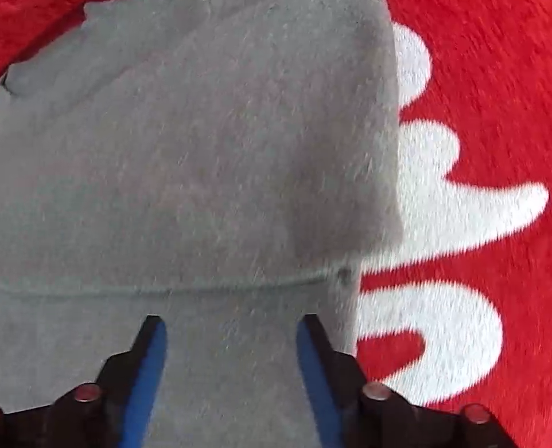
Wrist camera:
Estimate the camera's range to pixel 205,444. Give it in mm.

Somewhere near 163 mm.

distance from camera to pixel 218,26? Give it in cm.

I'd say 17.6 cm.

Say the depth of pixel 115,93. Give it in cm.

19.7 cm or so.

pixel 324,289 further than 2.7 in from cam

yes

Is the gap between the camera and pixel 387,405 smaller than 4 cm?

no

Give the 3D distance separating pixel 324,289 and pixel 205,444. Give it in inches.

Roughly 4.3 in in a straight line.

